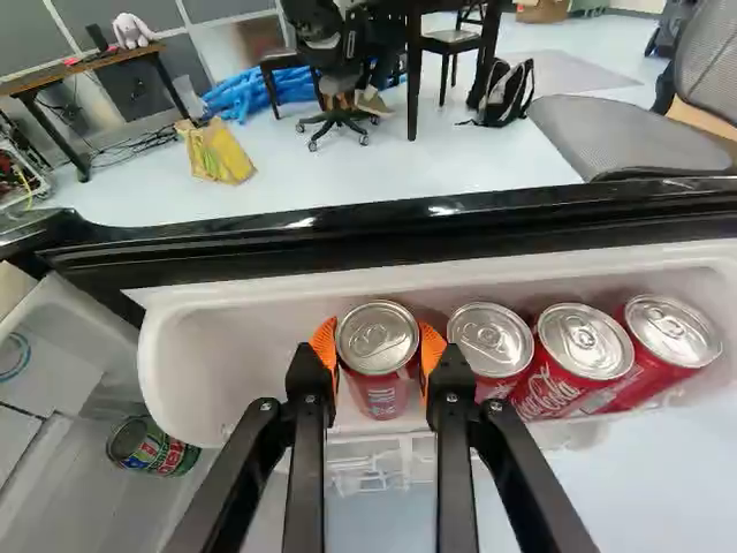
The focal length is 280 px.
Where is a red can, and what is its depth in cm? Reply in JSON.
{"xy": [378, 361], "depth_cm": 16.4}
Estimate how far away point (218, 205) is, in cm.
165.4
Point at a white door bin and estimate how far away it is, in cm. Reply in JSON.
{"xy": [219, 368], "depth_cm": 19.5}
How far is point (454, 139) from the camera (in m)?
2.003
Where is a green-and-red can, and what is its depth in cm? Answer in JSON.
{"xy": [154, 447], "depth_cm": 35.2}
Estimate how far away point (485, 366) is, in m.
0.164
